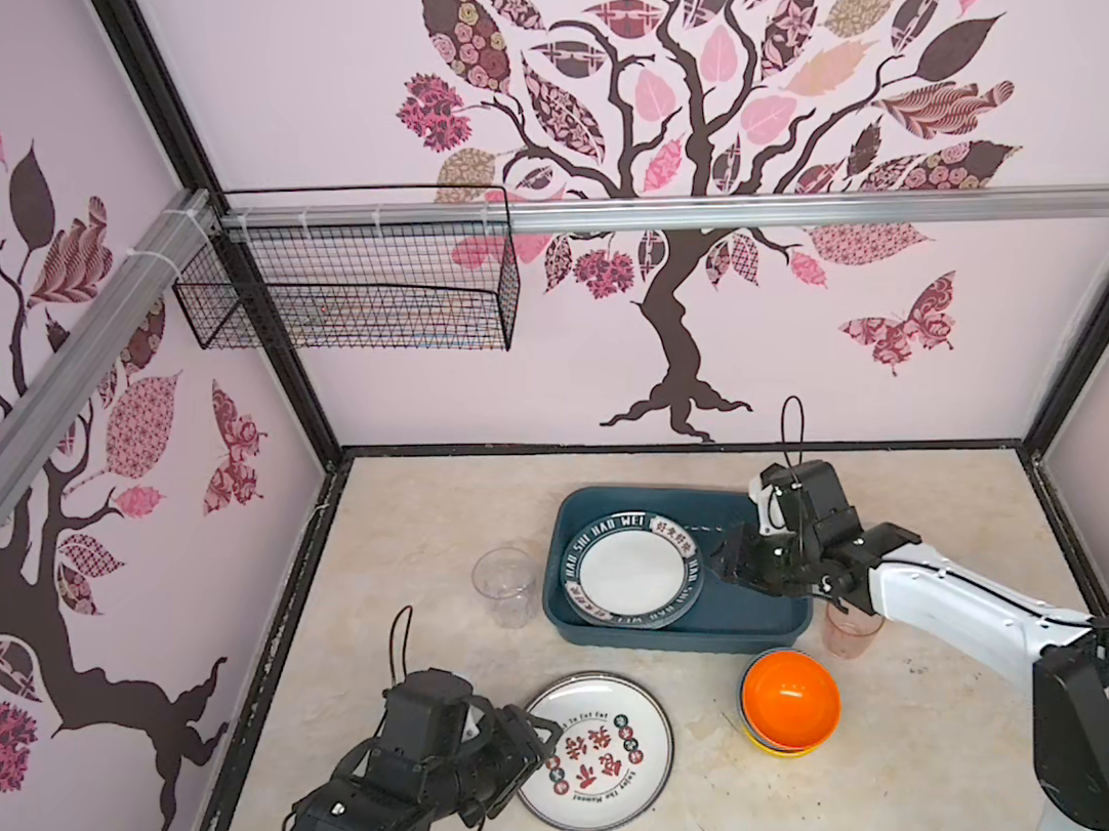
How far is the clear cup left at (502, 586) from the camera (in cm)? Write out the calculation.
Real size ≈ 11.2 cm
Edge pixels: (502, 545), (502, 626)
Size in the image = 626 - 545 = 81 px
Focal length ≈ 740 px
Depth = focal length · real size / size in the image = 740 · 11.2 / 81 = 102.3 cm
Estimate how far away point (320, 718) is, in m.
0.954
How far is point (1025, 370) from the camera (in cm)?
119.4
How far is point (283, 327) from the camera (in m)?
1.073
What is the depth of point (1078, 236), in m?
1.007
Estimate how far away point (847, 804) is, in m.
0.879
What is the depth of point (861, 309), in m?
1.098
